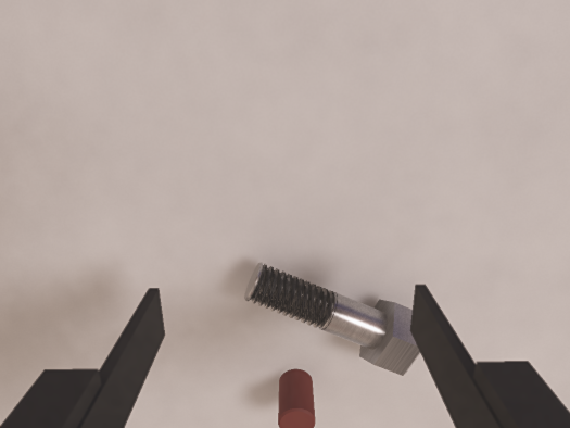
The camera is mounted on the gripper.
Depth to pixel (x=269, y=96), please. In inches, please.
7.3
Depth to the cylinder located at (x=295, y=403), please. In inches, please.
8.4
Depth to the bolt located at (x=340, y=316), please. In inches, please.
7.7
